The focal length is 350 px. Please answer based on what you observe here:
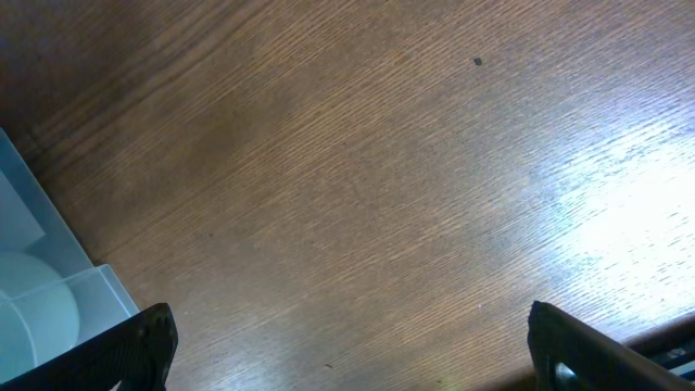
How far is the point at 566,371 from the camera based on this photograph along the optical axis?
8.1cm

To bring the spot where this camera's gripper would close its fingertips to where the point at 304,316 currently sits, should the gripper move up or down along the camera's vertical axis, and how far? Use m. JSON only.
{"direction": "down", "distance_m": 0.055}

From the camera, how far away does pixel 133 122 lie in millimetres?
245

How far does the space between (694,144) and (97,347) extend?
29.3 centimetres

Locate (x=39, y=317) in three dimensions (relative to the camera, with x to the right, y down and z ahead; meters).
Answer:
(-0.198, 0.080, 0.227)

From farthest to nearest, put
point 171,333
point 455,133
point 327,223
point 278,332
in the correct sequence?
point 278,332, point 327,223, point 455,133, point 171,333

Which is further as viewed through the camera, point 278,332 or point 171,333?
point 278,332

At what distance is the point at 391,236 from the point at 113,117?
0.693ft

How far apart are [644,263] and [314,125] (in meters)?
0.23

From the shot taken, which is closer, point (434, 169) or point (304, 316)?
point (434, 169)

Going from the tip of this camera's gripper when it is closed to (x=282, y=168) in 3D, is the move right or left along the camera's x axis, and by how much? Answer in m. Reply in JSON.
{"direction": "left", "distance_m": 0.041}

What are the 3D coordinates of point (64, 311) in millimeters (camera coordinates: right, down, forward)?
(-198, 83, 247)

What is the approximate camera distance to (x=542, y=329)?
88 millimetres

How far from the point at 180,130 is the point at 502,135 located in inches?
8.33

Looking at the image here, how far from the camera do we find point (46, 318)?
9.14 inches

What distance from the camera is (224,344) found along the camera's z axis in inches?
10.78

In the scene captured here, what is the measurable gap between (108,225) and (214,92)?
5.25 inches

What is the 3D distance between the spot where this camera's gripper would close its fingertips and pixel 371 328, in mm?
173

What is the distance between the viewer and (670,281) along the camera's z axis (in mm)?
222

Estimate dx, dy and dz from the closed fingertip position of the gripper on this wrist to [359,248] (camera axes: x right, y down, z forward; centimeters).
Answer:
(1.1, 0.2, 14.8)

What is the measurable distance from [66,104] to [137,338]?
0.25 m

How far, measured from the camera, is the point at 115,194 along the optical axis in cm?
25.8

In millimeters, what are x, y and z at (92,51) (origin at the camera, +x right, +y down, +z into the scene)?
(-172, -97, 238)

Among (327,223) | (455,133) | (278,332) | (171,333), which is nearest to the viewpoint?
(171,333)

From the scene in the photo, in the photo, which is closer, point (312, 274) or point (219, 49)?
point (219, 49)

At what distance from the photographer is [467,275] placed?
238 millimetres

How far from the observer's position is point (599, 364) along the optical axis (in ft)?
0.23
